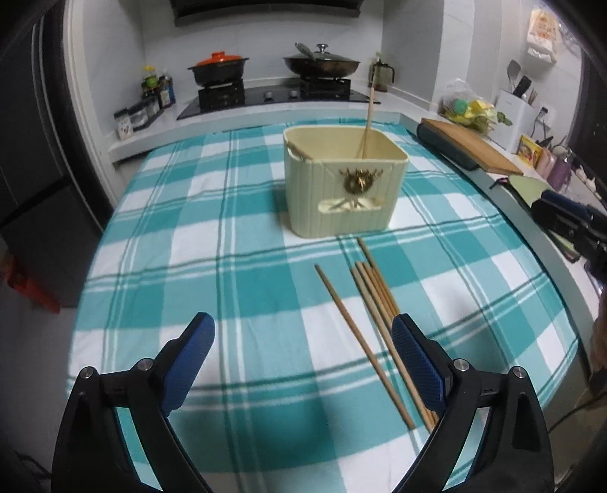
Answer this for the image: the spot at (x=407, y=238) closer to the camera than the spot at (x=403, y=71)?
A: No
B: Yes
-> B
From the camera's point of view, which is nearer: the spot at (x=221, y=434) or the spot at (x=175, y=226)?
A: the spot at (x=221, y=434)
B: the spot at (x=175, y=226)
-> A
Find the distance between the spot at (x=290, y=155) and the camera.
A: 73.1 cm
B: 51.5 cm
C: 36.3 cm
D: 25.6 cm
-> D
In terms of depth, which comes first from the camera: the spot at (x=230, y=359) or the spot at (x=117, y=218)?
A: the spot at (x=117, y=218)
B: the spot at (x=230, y=359)
-> B
